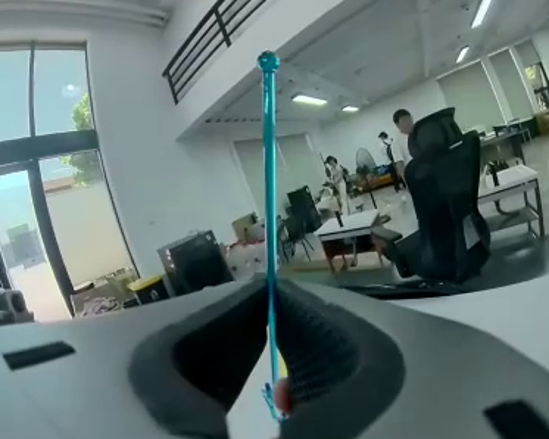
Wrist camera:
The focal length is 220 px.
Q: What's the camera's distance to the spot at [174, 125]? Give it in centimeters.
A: 315.1 centimeters from the camera.
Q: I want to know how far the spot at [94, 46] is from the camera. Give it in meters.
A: Close to 2.237 meters.
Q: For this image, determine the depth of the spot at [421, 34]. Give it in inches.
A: That's 91.0 inches.
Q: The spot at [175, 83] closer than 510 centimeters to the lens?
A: Yes.
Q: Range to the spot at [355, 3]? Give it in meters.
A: I'd estimate 1.309 meters.
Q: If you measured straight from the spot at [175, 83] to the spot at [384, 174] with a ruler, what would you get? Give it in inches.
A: Just about 199.2 inches.
